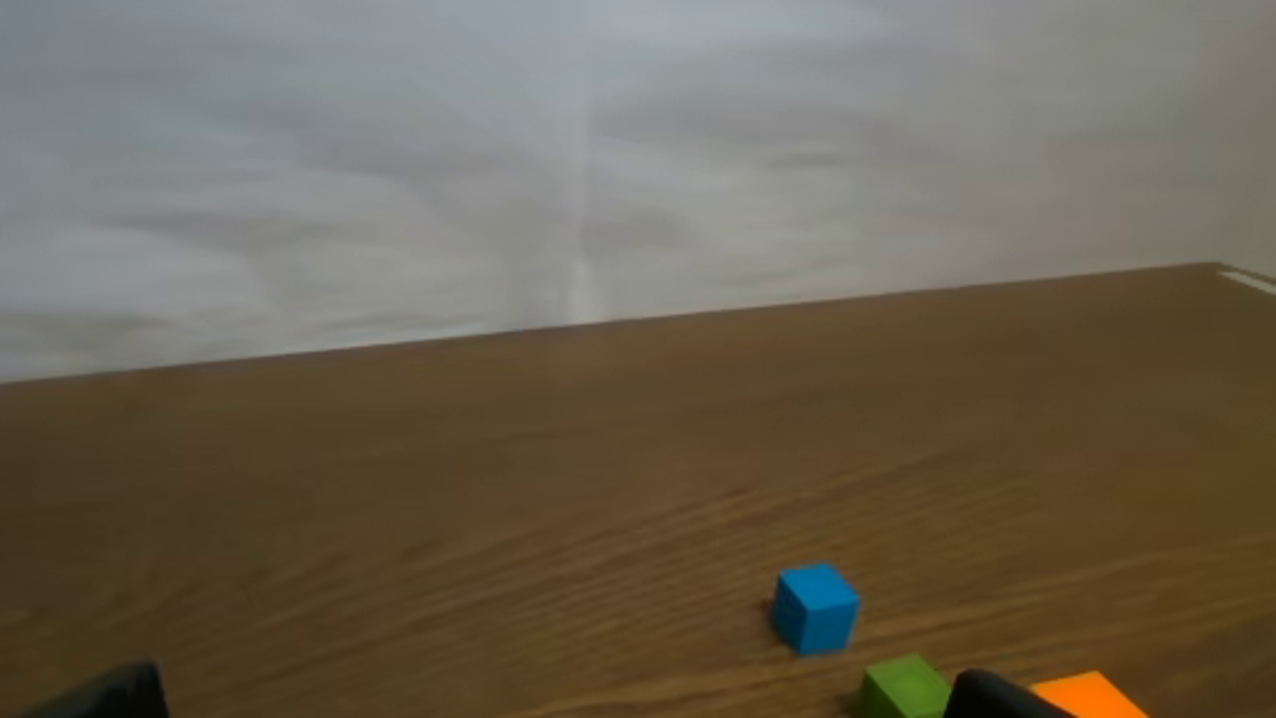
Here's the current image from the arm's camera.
(1) Depth-wise, the blue cube at column 813, row 607 or the small orange cube at column 1088, row 694: which comes first?
Solution: small orange cube
(2) How broad is the blue cube at column 813, row 607? (in mm) Digits only.
Solution: 35
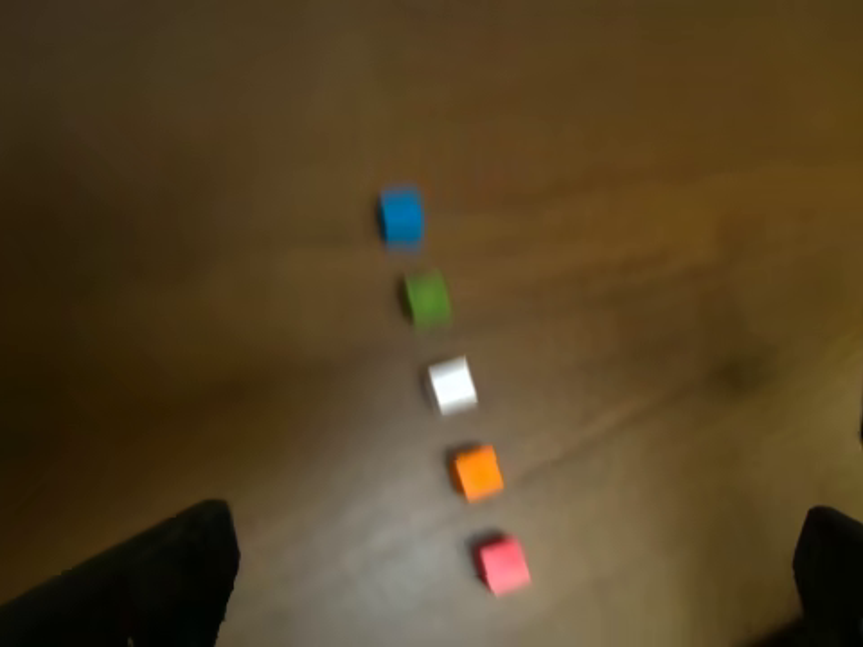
(3) How broad is the pink cube at column 504, row 568? (in mm) Digits only.
Solution: 30
